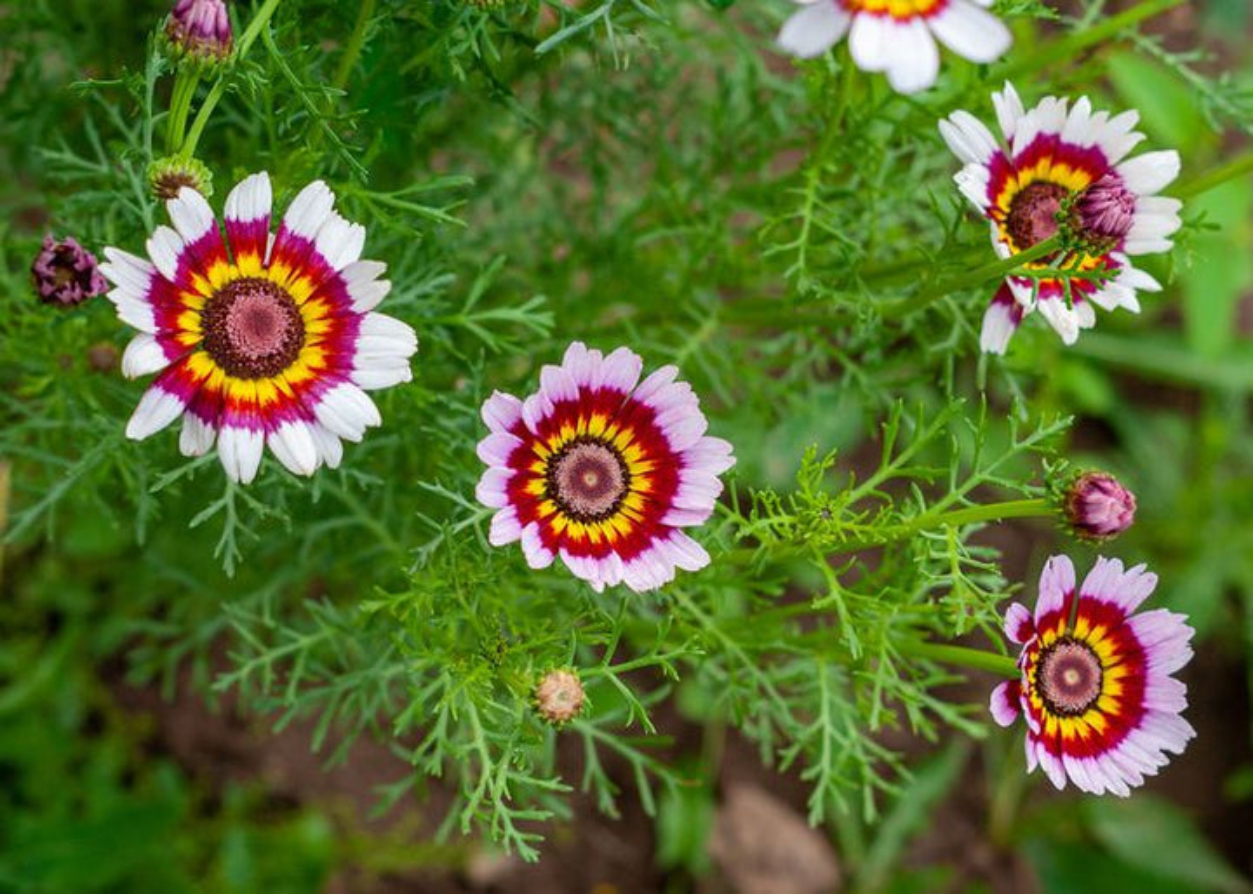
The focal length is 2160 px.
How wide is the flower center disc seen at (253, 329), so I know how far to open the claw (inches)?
Approx. 0.8 inches.
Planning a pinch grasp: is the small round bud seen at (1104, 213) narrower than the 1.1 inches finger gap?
Yes.
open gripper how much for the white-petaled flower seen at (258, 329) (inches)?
Approx. 2.4 inches.
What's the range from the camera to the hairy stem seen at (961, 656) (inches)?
Approx. 18.0 inches.
